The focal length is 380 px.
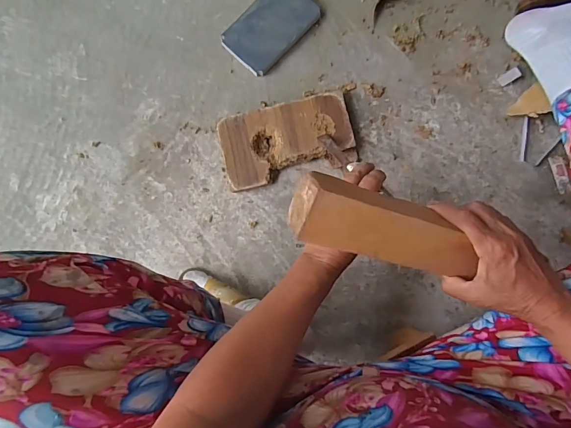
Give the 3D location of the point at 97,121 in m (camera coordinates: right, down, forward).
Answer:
(-0.323, -0.159, 0.638)

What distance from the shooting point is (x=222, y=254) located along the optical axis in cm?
63.7

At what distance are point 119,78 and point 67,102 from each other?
10.1cm

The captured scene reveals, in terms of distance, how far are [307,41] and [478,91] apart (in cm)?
30.0

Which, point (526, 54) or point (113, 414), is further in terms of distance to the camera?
point (526, 54)

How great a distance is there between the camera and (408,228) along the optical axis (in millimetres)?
357

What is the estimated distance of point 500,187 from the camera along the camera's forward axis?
63.4cm

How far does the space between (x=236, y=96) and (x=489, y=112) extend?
16.79 inches

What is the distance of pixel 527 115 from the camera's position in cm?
60.8

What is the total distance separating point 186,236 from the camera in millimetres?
640

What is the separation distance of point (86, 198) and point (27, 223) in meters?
0.11

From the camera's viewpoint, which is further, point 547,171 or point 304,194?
point 547,171

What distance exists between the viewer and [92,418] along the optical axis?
29.0 centimetres

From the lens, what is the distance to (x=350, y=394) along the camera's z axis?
33.6 cm

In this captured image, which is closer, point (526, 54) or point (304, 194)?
point (304, 194)

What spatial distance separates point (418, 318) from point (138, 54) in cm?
64.6

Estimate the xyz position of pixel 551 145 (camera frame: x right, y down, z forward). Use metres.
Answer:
(0.432, -0.113, 0.626)

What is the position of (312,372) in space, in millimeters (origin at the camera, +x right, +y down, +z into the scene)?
(28, 166, 409)

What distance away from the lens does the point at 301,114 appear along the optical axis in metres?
0.62

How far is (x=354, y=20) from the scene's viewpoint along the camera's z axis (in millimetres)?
637

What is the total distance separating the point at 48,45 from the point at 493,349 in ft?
2.61
